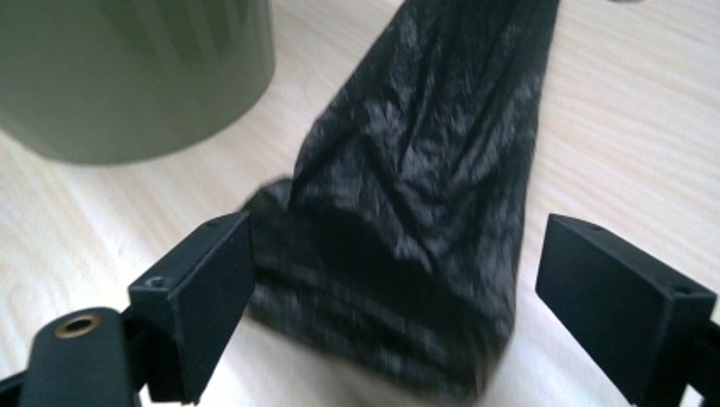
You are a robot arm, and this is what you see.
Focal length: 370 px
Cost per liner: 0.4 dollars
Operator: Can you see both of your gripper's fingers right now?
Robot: Yes, one is at the left edge and the other is at the right edge.
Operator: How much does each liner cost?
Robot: 0.4 dollars
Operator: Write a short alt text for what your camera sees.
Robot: A crumpled, shiny black plastic-like sheet lies on a pale wood-grain surface between two gripper fingers, beside a rounded green container.
Operator: For this image, determine the depth of the bin at (135, 68). A rough figure will do. Reply in plain English.
Robot: Maybe 152mm.
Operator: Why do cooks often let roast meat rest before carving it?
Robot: Resting helps the meat hold on to its juices, so less runs out when it is cut.
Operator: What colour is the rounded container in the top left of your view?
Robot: Olive green
